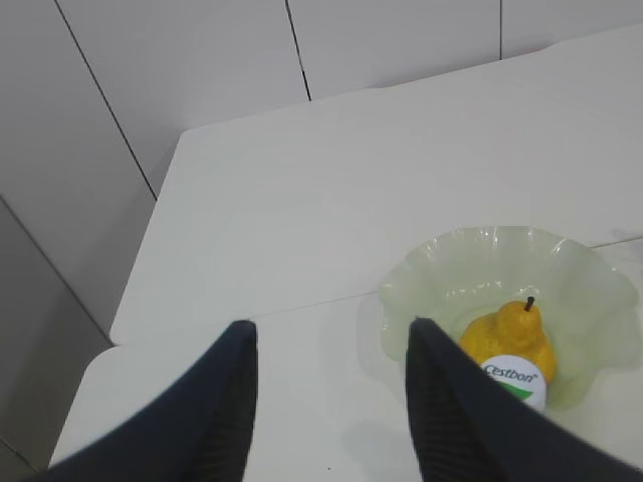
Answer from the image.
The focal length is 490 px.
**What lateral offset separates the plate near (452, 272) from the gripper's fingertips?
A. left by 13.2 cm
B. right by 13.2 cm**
B. right by 13.2 cm

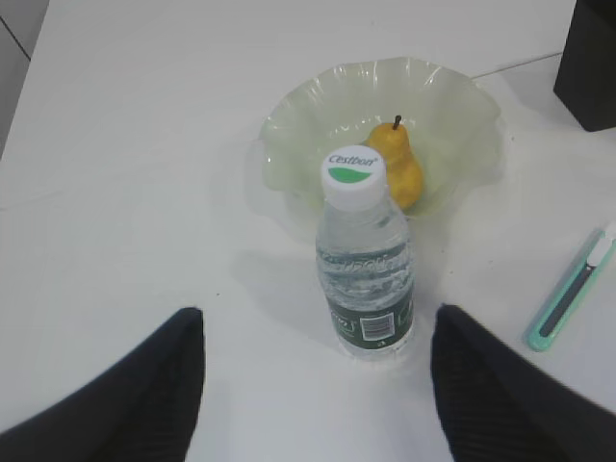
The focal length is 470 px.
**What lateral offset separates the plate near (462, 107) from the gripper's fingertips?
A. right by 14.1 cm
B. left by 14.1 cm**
A. right by 14.1 cm

